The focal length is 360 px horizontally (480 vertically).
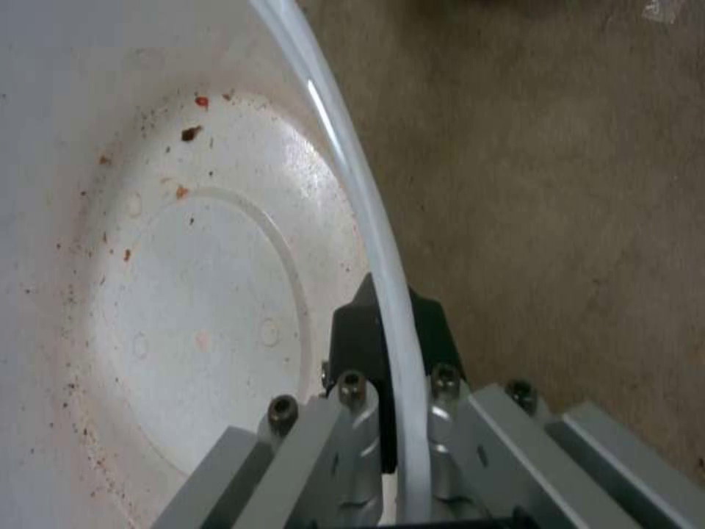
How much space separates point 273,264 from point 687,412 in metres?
0.752

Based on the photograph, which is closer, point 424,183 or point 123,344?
point 123,344

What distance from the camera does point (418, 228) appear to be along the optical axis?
0.687 metres

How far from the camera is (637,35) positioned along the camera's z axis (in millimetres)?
532

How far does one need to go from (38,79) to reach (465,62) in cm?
59.4

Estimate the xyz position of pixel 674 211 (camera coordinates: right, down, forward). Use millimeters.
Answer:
(503, -67, 556)

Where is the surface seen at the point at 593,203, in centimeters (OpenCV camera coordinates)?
(39.7, -8.1, 58.7)

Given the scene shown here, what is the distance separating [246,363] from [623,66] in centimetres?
64.5

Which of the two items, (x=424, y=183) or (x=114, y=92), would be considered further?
(x=424, y=183)

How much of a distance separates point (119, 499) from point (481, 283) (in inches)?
23.63

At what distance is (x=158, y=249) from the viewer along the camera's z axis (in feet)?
0.664

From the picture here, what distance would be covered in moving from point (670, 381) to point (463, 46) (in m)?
0.545

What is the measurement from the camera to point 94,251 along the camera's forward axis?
0.203 m

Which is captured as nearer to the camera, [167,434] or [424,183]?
[167,434]

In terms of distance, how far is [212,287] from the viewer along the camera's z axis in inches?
7.82

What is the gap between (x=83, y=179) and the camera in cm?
19.3

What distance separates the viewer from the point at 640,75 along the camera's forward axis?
538mm

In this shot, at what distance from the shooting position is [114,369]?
0.207 m

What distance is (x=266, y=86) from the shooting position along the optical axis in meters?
0.173

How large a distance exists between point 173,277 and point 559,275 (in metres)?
0.622

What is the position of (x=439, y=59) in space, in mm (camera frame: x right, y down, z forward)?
(153, -274, 623)
